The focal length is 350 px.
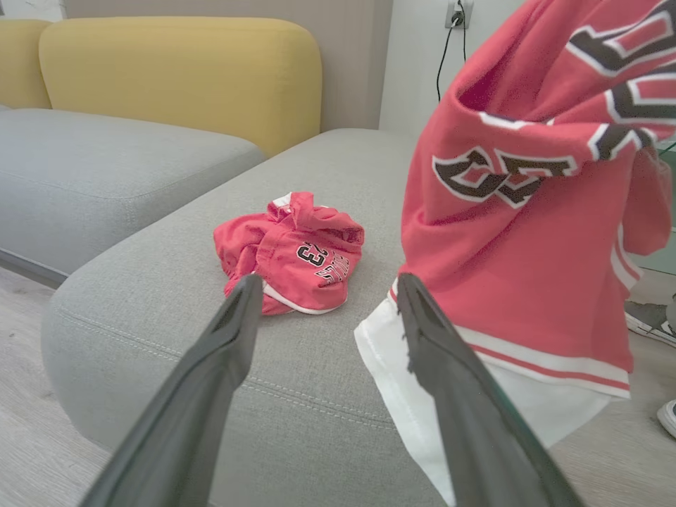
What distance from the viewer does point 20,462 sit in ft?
1.846

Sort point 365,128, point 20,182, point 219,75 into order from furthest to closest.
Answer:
point 365,128
point 219,75
point 20,182

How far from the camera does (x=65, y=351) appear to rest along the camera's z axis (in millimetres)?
412

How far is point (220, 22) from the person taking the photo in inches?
42.42

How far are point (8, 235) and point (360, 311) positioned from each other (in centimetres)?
100.2

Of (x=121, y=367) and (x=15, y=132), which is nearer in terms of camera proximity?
(x=121, y=367)

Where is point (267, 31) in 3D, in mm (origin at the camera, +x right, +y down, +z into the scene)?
(-215, -682, 1028)

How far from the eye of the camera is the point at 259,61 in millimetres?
1025

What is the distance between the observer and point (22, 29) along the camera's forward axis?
4.377ft

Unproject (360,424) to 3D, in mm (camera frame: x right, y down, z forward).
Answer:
(20, 160, 328)

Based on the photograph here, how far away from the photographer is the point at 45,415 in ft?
2.086

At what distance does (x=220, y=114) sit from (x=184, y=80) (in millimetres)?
173

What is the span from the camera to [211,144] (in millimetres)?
985

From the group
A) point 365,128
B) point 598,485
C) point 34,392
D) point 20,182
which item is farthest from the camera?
point 365,128

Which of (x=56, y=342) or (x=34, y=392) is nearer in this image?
(x=56, y=342)

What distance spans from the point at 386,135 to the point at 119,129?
0.844m

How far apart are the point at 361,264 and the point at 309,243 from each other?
10.4 cm

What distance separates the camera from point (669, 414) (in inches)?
26.13

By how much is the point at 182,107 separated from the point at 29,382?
92.8 cm

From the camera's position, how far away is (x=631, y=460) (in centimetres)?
60.9

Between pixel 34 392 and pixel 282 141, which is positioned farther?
pixel 282 141

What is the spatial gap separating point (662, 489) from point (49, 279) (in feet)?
4.614

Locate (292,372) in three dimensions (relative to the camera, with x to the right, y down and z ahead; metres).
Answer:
(-0.046, 0.119, 0.349)
